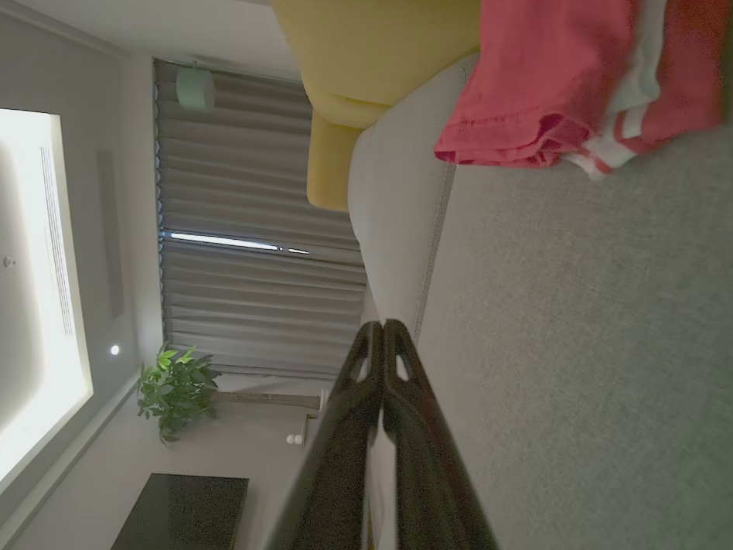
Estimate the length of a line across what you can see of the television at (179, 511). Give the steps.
Actual size ≈ 71.1 cm
Opposite edges: (131, 511), (241, 511)
Apparent size = 241 − 131 = 110 px
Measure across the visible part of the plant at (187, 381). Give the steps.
Actual size ≈ 74.0 cm
Opposite edges: (145, 417), (211, 362)
Apparent size = √((211 − 145)² + (417 − 362)²) = 86 px
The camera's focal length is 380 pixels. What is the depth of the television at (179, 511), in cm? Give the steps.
Distance = focal length × actual size / apparent size = 380 × 71.1 / 110 = 245.6 cm
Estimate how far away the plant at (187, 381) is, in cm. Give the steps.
Distance = focal length × actual size / apparent size = 380 × 74.0 / 86 = 327.0 cm
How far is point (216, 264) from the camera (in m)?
3.74
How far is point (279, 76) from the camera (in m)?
3.03
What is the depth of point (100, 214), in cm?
311.1
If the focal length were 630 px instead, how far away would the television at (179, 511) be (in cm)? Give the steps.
Distance = focal length × actual size / apparent size = 630 × 71.1 / 110 = 407.2 cm
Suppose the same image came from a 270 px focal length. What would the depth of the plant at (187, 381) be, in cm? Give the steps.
Distance = focal length × actual size / apparent size = 270 × 74.0 / 86 = 232.3 cm
